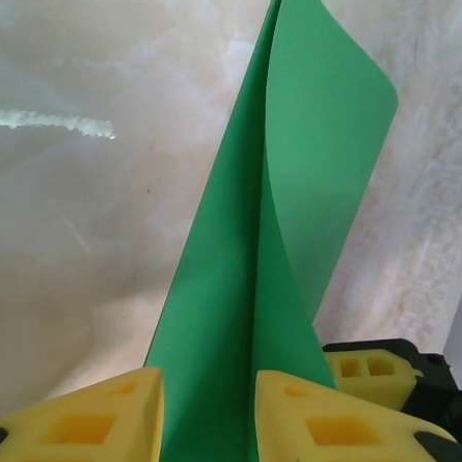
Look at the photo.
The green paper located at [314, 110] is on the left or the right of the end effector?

right

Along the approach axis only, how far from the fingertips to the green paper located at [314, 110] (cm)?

7.4 cm

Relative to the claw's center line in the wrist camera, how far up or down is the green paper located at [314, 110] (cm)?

5.0 cm up

